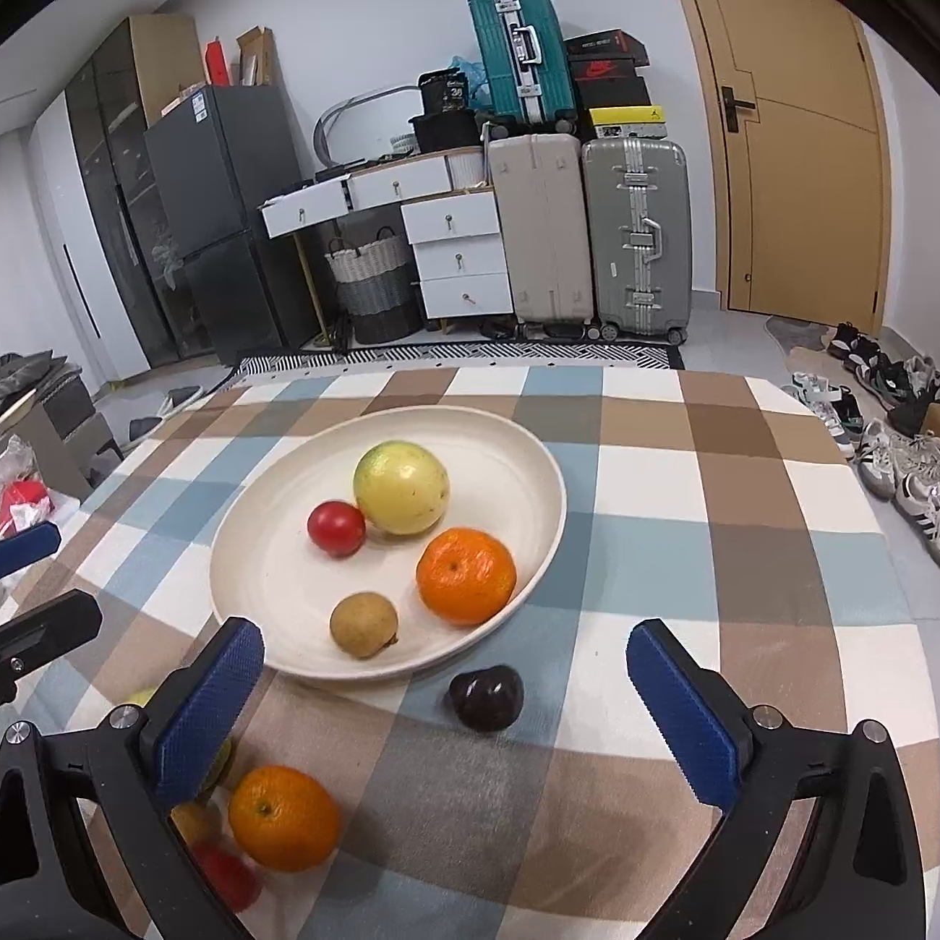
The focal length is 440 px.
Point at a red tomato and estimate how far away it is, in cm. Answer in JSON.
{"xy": [338, 530], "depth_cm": 22.4}
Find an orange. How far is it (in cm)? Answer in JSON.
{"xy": [466, 575], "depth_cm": 17.3}
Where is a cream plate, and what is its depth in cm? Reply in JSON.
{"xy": [273, 579], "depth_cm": 23.3}
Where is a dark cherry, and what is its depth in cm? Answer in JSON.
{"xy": [486, 700], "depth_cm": 14.5}
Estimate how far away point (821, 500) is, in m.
0.19
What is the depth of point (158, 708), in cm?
6.4
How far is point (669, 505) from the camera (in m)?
0.22
